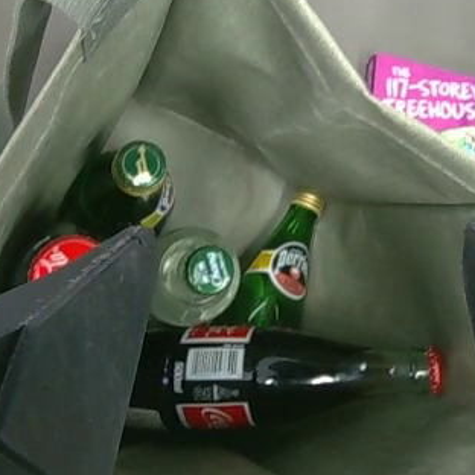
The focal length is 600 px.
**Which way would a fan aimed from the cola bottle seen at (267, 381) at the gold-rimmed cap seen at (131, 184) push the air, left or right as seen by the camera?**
left

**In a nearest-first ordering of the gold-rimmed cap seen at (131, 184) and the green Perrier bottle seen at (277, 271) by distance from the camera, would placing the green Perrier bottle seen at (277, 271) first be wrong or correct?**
wrong

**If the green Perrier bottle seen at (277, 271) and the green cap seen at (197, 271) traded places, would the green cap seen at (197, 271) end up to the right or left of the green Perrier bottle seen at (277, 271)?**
right

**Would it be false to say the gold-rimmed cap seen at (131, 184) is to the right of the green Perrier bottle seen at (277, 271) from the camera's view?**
yes

